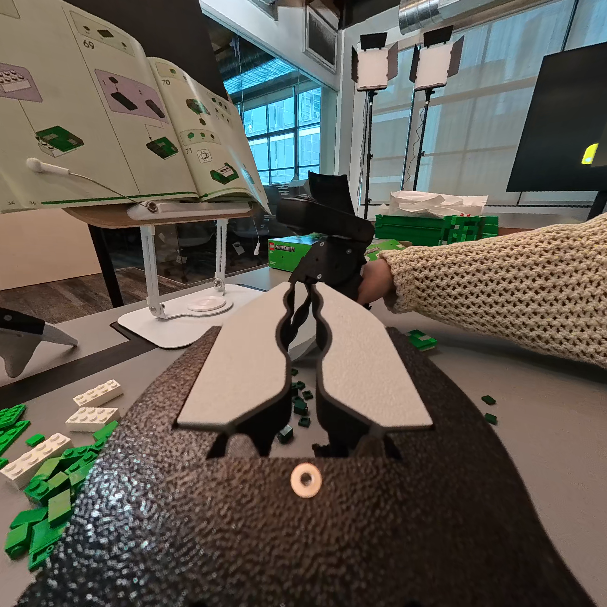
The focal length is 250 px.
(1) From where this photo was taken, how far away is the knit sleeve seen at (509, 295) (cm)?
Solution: About 26.5 cm
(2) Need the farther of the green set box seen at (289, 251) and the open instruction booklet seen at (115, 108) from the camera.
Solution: The green set box
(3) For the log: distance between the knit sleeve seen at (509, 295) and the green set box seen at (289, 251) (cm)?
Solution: About 47.1 cm
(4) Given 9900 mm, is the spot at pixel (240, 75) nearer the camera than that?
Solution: Yes
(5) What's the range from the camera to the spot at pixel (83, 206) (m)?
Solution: About 0.244 m
